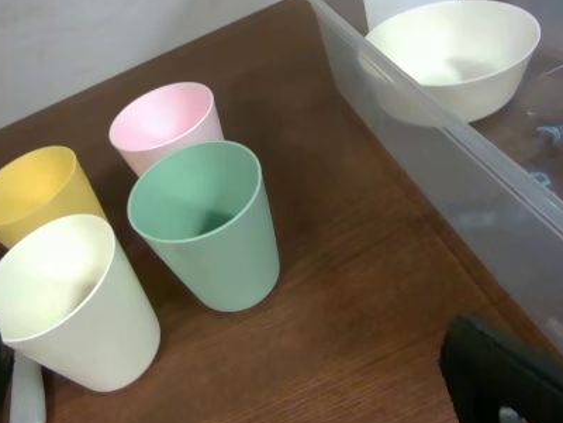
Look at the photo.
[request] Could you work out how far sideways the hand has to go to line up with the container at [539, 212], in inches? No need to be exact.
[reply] 5 inches right
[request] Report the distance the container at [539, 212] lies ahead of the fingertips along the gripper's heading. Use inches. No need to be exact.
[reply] Around 3 inches
